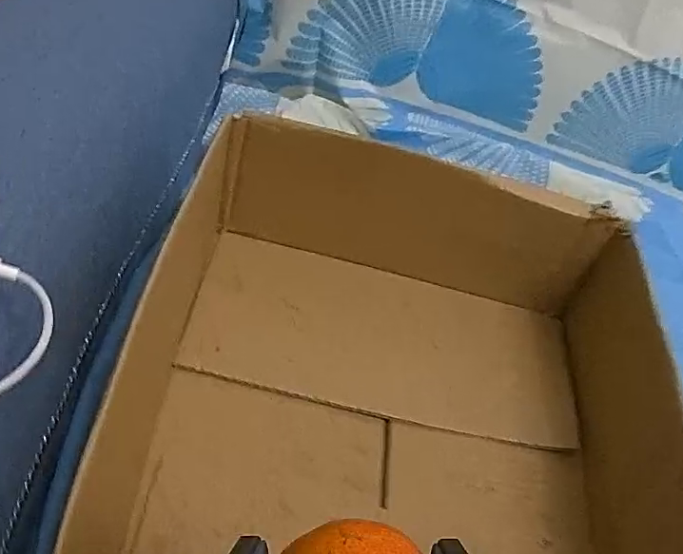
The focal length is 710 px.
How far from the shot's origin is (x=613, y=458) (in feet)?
1.292

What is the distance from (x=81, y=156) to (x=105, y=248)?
0.055 m

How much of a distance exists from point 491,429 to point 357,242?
163mm

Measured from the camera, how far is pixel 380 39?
2.264 feet

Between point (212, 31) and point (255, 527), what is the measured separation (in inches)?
16.92

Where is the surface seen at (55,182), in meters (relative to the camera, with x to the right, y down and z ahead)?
(-0.149, -0.053, 0.350)

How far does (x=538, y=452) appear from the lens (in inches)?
16.87

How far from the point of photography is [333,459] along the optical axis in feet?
1.294

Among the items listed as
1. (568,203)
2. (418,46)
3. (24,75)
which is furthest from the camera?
(418,46)

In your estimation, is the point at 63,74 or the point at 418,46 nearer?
the point at 63,74

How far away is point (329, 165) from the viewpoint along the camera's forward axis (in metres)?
0.470

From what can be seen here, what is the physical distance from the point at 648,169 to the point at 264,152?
48.3cm

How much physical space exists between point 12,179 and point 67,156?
44 mm

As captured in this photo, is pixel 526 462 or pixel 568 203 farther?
pixel 568 203

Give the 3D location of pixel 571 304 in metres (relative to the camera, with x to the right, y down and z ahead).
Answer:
(0.172, 0.018, 0.513)

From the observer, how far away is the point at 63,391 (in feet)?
1.100

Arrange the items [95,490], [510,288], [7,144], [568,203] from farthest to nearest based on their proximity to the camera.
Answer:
1. [510,288]
2. [568,203]
3. [7,144]
4. [95,490]

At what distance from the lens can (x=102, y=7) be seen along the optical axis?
48.9 centimetres

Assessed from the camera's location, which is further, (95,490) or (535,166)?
(535,166)

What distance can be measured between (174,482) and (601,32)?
0.601 m

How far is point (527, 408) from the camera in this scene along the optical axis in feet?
1.482

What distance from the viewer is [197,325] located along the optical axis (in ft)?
1.437

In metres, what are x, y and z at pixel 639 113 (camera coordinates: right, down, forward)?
(0.321, -0.187, 0.712)
